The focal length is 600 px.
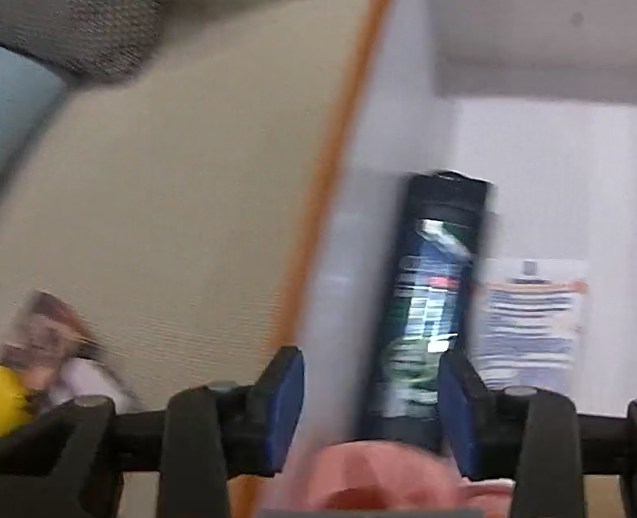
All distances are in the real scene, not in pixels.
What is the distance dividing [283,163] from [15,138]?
0.28 meters

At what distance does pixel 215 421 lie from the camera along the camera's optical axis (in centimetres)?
8.7

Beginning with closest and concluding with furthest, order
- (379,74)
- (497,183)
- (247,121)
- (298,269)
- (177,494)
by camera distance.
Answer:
1. (177,494)
2. (298,269)
3. (379,74)
4. (497,183)
5. (247,121)

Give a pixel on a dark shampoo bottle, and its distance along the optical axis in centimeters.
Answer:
[430,306], 25.4 centimeters

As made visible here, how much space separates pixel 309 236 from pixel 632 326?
0.15 m

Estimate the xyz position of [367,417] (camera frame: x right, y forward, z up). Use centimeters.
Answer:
(1.9, 23.9, -6.4)

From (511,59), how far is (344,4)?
0.17m

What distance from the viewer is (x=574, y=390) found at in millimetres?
244

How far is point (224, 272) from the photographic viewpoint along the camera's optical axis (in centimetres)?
34.6

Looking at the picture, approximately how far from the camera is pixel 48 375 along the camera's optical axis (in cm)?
32.6

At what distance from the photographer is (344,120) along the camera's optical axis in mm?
222

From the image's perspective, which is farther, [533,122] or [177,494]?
[533,122]

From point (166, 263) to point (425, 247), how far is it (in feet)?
0.57

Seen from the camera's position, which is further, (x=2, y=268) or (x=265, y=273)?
(x=2, y=268)

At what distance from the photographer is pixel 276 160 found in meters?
0.37

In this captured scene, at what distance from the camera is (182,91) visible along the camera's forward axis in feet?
1.46

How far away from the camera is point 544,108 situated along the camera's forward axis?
0.31 m

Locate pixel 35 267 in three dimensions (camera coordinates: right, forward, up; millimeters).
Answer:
(-209, 414, -9)

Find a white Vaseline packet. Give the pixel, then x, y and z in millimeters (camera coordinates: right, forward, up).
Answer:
(532,321), at (97, 264, -29)
